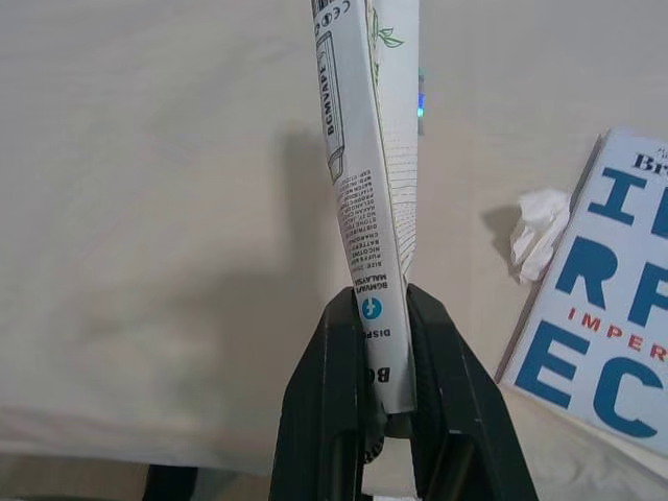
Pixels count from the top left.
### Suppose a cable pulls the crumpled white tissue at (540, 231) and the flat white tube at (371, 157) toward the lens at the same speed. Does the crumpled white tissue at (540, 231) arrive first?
No

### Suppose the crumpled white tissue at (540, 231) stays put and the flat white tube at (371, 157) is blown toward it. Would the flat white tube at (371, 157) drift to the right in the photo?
Yes

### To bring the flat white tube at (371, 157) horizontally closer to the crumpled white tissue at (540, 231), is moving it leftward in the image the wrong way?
Yes

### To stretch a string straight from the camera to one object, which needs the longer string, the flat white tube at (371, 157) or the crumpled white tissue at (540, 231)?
The crumpled white tissue

